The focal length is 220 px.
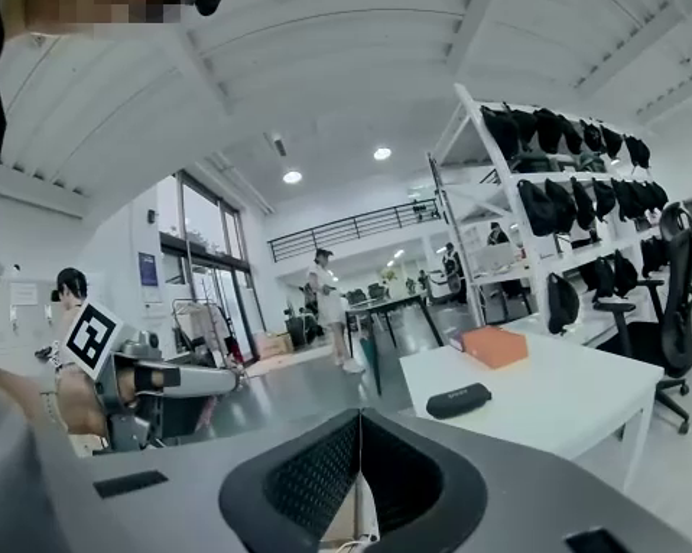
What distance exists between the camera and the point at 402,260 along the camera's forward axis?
6461 mm

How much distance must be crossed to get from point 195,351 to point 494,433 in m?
3.542

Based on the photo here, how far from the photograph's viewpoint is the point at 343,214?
659.4 centimetres

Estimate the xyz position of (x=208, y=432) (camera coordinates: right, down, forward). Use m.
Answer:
(-1.299, 1.378, 1.541)

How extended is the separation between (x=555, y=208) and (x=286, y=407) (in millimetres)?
2441

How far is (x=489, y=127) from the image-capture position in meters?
0.816

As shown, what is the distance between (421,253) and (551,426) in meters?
6.653

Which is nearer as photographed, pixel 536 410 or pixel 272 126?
pixel 536 410

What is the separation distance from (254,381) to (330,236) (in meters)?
4.505

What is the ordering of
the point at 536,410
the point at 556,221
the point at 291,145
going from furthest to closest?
the point at 291,145 > the point at 556,221 > the point at 536,410

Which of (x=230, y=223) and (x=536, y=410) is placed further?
(x=230, y=223)

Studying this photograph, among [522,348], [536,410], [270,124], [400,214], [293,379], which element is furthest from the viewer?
[400,214]

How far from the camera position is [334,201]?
665.4cm

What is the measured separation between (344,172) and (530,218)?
6.600 meters

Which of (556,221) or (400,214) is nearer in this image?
(556,221)

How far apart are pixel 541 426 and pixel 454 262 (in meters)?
5.495

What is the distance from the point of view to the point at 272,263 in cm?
602.6

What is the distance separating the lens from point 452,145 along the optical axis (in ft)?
3.889

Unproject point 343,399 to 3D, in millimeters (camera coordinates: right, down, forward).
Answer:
(-42, 1091, 1759)

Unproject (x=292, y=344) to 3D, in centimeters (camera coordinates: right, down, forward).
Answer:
(-138.1, 170.5, 531.9)

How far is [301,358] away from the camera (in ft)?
12.903

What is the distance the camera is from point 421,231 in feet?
21.525

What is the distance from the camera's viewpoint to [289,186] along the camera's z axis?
6.540m
